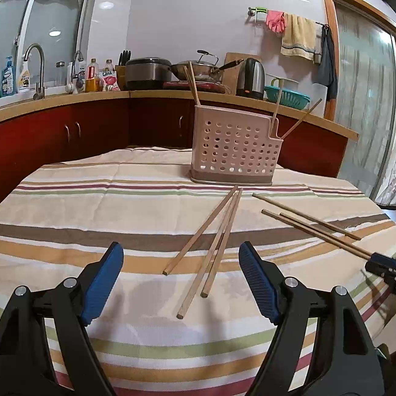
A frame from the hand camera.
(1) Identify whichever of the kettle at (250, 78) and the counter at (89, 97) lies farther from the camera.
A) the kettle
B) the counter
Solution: A
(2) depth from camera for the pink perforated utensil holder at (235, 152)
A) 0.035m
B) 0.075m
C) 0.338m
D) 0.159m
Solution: C
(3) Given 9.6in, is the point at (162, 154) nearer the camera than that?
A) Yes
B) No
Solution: B
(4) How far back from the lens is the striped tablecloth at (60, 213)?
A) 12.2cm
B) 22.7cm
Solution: B
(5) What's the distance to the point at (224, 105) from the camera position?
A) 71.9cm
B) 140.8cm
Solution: A
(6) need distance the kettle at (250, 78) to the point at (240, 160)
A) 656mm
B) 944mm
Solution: A
